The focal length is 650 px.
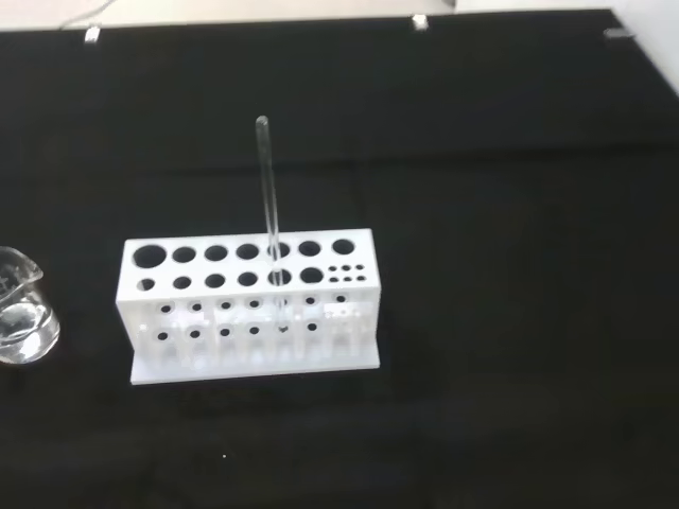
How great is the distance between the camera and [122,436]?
0.57 m

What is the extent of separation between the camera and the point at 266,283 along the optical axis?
56.9cm

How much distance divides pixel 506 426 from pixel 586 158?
15.90 inches

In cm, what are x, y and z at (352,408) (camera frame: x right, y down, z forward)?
(0.9, 14.1, 59.1)

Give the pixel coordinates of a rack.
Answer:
(245, 309)

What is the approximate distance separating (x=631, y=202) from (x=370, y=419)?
430mm

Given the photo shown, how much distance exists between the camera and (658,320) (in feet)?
2.19

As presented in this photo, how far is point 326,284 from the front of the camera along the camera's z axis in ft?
1.88

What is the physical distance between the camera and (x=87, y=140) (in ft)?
2.69

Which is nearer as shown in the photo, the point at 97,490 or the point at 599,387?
the point at 97,490

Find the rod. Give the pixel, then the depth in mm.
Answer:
(267, 202), 522 mm

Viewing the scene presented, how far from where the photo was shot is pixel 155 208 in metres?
0.75

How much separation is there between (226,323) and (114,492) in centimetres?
16.8

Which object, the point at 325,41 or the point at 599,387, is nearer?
the point at 599,387

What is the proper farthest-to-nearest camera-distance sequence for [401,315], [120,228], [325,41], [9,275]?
[325,41] > [120,228] > [401,315] > [9,275]

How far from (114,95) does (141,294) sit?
0.43m

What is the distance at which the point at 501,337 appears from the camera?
2.120ft

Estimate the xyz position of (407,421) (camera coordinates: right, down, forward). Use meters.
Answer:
(0.059, 0.150, 0.584)

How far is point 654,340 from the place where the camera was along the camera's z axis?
650mm
